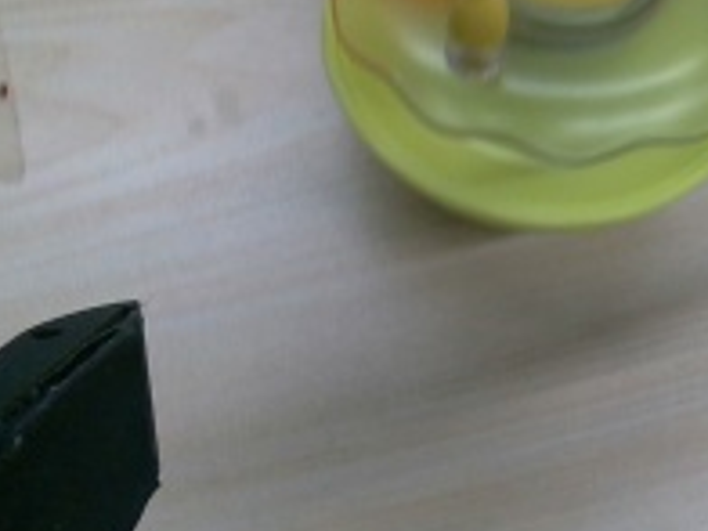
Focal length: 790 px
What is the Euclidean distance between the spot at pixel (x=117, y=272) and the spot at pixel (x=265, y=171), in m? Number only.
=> 0.040
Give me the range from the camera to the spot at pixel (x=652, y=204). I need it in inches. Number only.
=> 5.5
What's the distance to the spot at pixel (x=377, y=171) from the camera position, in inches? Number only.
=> 7.3
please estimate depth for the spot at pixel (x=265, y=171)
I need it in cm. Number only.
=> 18.7
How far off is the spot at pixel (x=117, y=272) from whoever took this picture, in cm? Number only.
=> 18.3
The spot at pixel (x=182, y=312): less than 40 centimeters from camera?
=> Yes.
